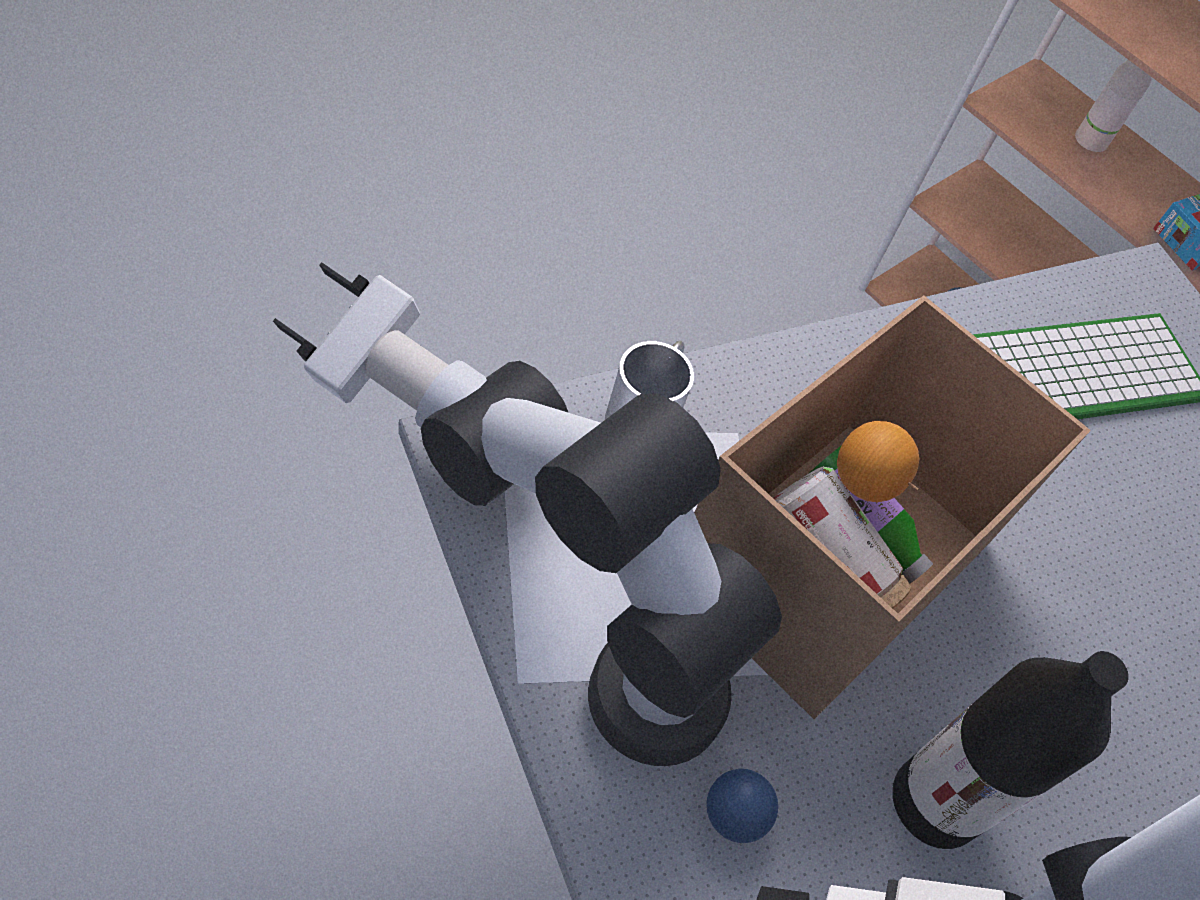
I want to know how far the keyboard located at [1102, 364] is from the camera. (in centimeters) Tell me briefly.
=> About 143.5 cm from the camera.
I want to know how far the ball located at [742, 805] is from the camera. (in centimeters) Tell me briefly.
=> About 102.1 cm from the camera.
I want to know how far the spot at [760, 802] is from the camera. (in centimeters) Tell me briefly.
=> About 102.4 cm from the camera.
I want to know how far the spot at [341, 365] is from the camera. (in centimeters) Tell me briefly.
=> About 115.7 cm from the camera.
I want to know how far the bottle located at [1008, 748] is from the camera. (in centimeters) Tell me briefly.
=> About 92.2 cm from the camera.
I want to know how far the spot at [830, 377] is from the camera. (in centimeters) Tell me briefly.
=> About 109.4 cm from the camera.
